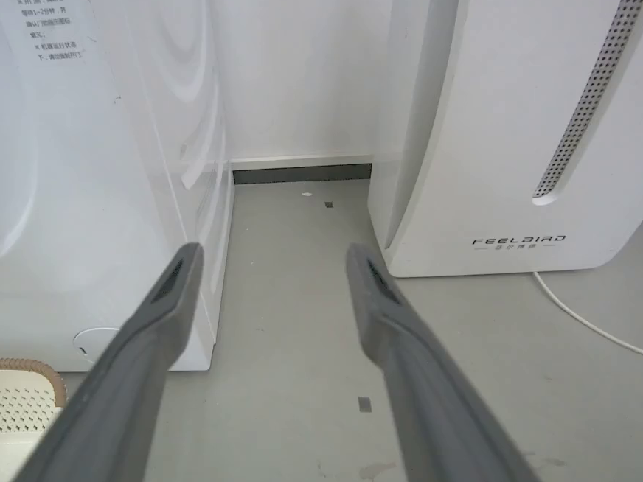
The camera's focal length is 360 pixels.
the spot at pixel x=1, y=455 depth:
41 centimeters
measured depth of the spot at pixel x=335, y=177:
91 centimeters
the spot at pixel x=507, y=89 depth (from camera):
43 centimeters
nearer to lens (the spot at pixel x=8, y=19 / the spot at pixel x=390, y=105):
The spot at pixel x=8, y=19
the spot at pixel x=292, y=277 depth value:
68 centimeters
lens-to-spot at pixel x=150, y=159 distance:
29 centimeters
